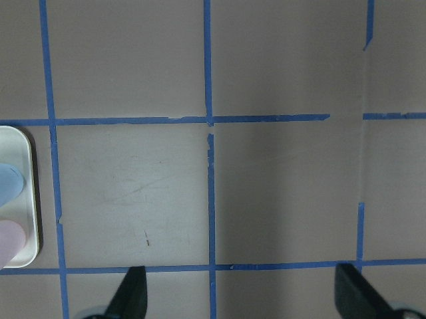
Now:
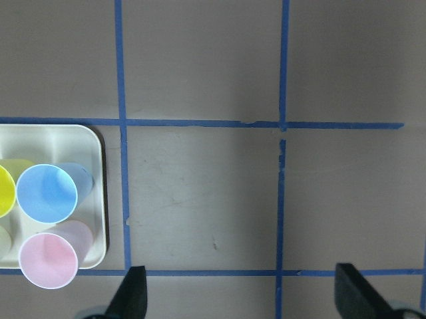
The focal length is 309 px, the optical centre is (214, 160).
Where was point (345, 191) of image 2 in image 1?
[274, 185]
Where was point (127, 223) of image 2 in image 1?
[60, 222]
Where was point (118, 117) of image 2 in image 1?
[47, 117]
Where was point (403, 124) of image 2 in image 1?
[328, 115]
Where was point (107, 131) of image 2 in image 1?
[37, 132]
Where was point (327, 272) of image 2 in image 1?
[259, 266]
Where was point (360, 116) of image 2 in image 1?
[284, 111]
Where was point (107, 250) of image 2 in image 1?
[40, 249]
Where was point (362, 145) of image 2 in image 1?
[288, 138]
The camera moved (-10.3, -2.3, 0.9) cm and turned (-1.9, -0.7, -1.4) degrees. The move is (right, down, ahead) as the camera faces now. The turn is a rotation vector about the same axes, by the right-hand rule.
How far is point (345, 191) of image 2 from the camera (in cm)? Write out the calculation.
Same point in image 1: (274, 185)
Lens distortion: small
With the camera's turn undone = (274, 185) rotated by (1.9, 0.7, 1.4) degrees = (277, 176)
Parallax in x = 277 - 345 = -68 px
Pixels from centre = 277 - 214 = 63 px
Depth = (focal length * move right - pixels from centre * move ahead) / parallax = (309 * (-10.3) - 63 * 0.9) / (-68) = (-3182.7 - 56.7) / (-68) = -3239.4 / (-68) = 47.6 cm
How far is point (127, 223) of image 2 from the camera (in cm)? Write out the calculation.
Same point in image 1: (60, 222)
Lens distortion: small
With the camera's turn undone = (60, 222) rotated by (1.9, 0.7, 1.4) degrees = (64, 207)
Parallax in x = 64 - 127 = -63 px
Pixels from centre = 64 - 214 = -150 px
Depth = (focal length * move right - pixels from centre * move ahead) / parallax = (309 * (-10.3) - (-150) * 0.9) / (-63) = (-3182.7 - (-135)) / (-63) = -3047.7 / (-63) = 48.4 cm
